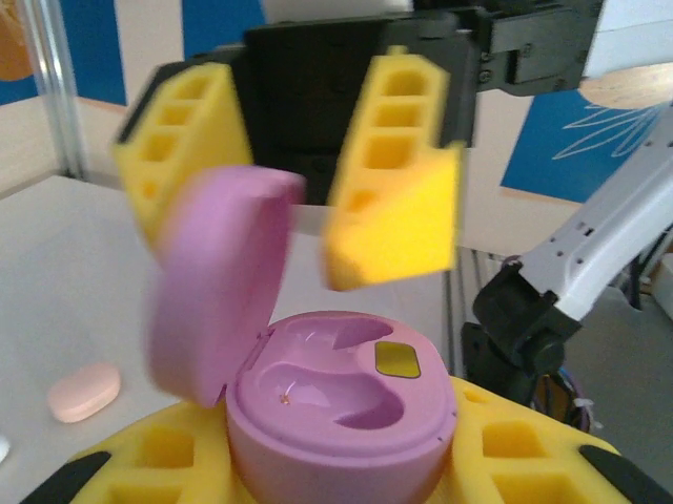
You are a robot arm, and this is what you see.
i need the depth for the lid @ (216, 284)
Its depth is about 5.4 cm.

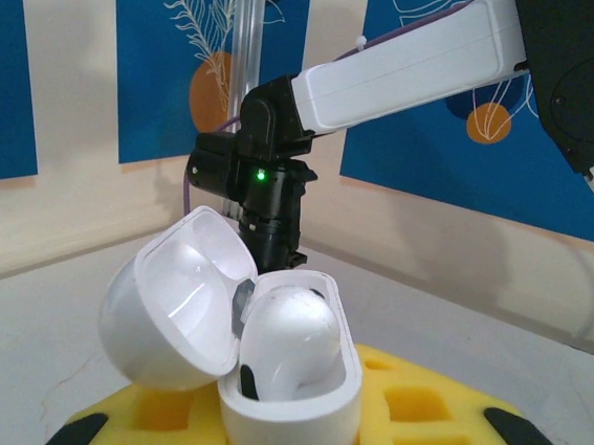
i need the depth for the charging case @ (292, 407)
Its depth is about 5.3 cm.

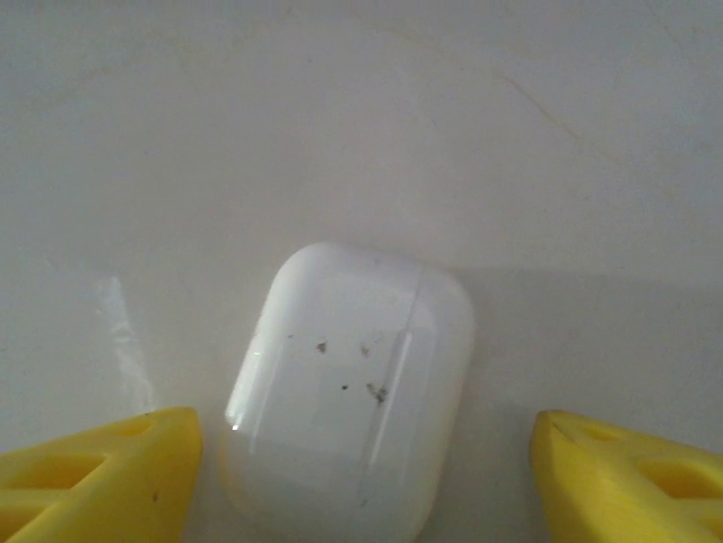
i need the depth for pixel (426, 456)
Its depth is about 8.4 cm.

